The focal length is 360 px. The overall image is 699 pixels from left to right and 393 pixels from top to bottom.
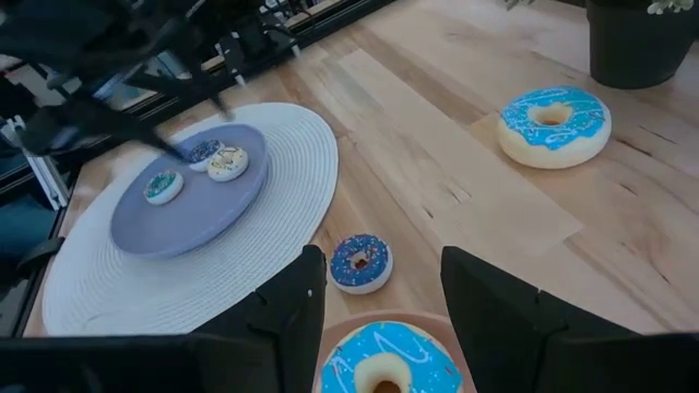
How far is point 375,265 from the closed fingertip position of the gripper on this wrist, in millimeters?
153

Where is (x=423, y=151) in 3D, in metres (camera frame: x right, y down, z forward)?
(0.070, -0.046, 0.346)

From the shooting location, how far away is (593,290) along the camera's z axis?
0.706ft

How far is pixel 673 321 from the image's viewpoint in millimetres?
193

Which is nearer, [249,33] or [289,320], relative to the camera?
[289,320]

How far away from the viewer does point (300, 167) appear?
38.6 cm

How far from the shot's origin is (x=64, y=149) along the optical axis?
0.258 meters

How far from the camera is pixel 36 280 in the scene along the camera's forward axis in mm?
412

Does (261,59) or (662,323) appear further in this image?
(261,59)

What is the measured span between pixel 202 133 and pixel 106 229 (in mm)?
165

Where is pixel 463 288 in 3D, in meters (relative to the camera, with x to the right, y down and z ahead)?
(0.028, 0.023, 0.090)

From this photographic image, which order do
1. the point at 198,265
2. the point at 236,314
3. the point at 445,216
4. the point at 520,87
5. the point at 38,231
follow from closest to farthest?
the point at 236,314 < the point at 445,216 < the point at 198,265 < the point at 520,87 < the point at 38,231

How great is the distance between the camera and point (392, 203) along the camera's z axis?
0.315 metres

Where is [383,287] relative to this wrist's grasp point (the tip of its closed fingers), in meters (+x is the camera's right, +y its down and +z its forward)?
(0.014, 0.047, 0.153)

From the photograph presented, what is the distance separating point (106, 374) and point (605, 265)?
264 mm

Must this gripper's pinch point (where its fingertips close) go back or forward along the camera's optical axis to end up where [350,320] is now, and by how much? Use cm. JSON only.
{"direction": "forward", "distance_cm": 11.5}

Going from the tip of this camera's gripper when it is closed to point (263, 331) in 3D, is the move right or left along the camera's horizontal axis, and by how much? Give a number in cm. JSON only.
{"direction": "left", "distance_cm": 2.5}

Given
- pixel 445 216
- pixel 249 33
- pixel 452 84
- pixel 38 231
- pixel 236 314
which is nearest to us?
pixel 236 314

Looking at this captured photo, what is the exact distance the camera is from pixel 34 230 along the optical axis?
1.589 ft

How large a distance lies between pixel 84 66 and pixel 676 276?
396 mm

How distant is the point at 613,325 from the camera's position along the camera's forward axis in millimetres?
61

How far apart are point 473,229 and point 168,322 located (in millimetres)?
266

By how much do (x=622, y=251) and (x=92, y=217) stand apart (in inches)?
22.15

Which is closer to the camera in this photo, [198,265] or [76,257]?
[198,265]

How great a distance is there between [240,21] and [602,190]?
0.553m

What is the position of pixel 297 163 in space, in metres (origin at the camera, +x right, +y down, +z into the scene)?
(-0.058, -0.039, 0.392)

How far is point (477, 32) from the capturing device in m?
0.461
